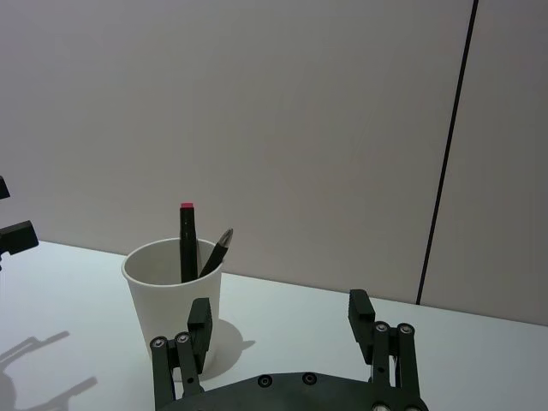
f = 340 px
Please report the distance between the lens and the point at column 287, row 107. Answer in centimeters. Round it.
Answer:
38
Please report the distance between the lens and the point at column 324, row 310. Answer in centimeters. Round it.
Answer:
41
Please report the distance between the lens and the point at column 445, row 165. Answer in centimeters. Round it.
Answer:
36
